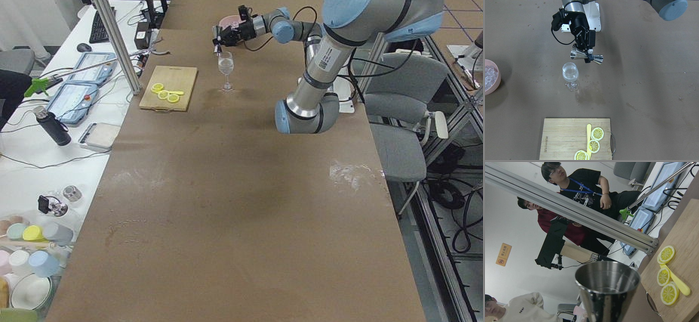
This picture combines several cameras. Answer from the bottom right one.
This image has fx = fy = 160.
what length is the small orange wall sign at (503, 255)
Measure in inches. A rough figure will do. I'd guess 15 in.
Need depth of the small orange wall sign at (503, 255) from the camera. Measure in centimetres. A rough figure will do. The camera is 251 cm from the small orange wall sign at (503, 255).
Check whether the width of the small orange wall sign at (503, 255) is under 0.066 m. No.
